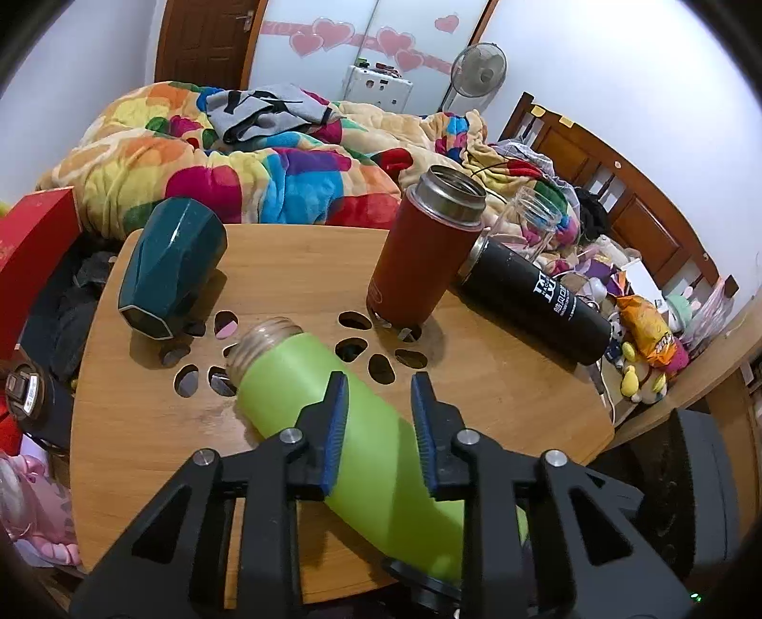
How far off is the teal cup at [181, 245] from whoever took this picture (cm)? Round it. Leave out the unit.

16

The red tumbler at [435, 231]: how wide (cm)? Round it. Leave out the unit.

6

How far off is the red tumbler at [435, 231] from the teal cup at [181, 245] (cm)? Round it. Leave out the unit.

17

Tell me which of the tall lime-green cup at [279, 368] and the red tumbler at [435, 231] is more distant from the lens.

red tumbler

